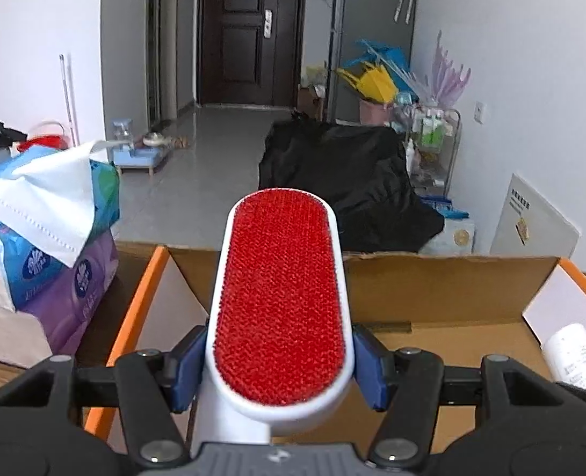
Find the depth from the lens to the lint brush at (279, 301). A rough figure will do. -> About 15 cm.
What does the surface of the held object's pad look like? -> It looks fuzzy and velvety, with a speckled texture.
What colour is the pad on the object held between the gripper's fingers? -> Red
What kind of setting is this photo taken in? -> Indoors, in a room
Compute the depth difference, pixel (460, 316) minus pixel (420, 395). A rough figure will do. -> About 23 cm.
